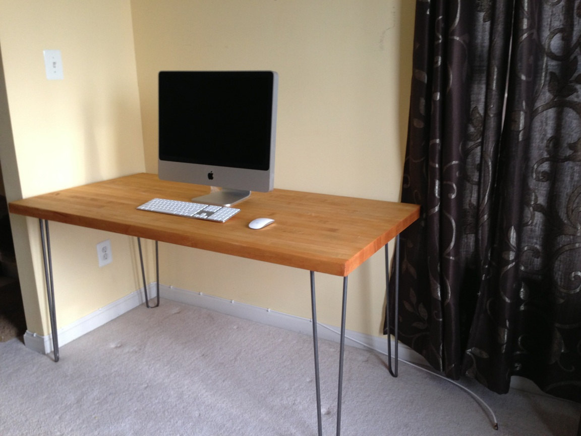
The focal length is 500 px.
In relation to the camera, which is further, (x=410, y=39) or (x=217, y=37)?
(x=217, y=37)

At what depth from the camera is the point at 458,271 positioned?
1.79 meters

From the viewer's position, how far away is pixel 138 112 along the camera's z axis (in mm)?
2488

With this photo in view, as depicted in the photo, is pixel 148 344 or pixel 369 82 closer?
pixel 369 82

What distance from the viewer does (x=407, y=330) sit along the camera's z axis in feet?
6.64

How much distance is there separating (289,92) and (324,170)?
36 cm

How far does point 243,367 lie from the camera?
207cm

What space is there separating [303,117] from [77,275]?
1.26 metres

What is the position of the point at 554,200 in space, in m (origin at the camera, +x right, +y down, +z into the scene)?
(0.86, -0.06, 1.63)

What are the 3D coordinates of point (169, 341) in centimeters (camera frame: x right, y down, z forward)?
(-55, 56, 227)

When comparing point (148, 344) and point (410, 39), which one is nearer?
point (410, 39)

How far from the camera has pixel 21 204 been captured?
1895 millimetres

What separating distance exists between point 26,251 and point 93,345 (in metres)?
0.51

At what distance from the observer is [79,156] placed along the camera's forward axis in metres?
2.22

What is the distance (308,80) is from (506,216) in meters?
0.93

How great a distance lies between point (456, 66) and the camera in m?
1.62

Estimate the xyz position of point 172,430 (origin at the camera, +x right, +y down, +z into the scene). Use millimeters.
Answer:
(-403, 728, 1701)

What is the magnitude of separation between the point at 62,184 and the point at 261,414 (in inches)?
50.4

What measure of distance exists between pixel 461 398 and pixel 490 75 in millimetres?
1166

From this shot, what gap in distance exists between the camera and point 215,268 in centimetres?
250

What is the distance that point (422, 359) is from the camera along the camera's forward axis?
206cm
